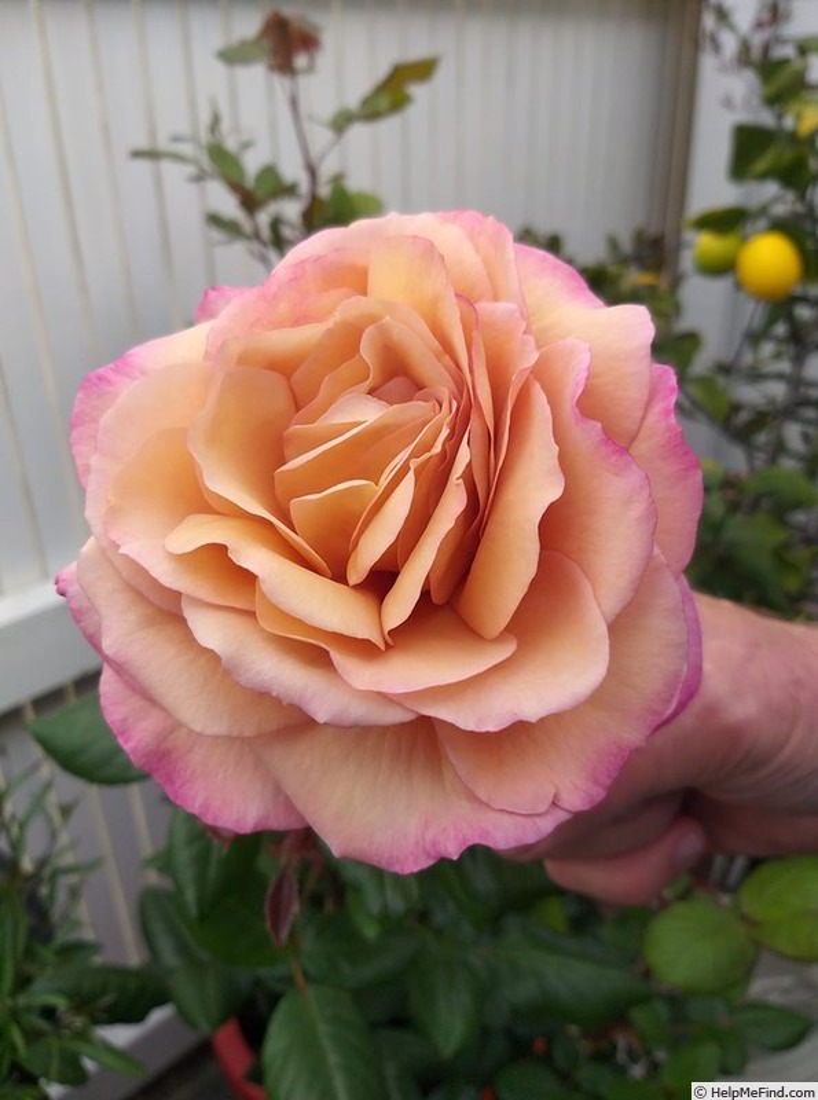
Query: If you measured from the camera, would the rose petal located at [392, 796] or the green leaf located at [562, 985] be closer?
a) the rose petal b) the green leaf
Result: a)
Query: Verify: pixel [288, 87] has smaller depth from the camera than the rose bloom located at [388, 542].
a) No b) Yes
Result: a)
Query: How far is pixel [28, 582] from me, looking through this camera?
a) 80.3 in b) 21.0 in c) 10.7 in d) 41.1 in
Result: b)
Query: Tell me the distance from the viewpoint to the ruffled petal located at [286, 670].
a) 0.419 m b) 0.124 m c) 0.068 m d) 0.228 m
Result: d)
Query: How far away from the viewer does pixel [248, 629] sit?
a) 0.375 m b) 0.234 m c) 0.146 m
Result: b)
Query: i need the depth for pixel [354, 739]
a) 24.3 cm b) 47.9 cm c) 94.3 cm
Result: a)
